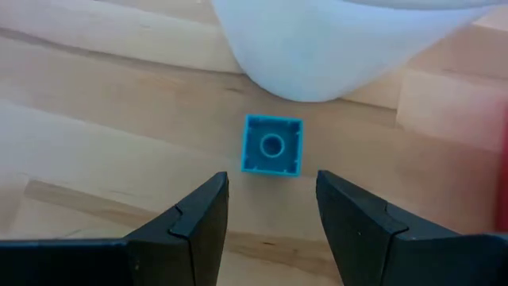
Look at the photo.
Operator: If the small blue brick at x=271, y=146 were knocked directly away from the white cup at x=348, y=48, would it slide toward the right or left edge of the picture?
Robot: left
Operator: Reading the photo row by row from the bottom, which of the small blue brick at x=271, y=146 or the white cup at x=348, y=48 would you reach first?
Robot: the small blue brick
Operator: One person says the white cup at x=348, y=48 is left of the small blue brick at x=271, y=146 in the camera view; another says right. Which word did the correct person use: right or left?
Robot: right
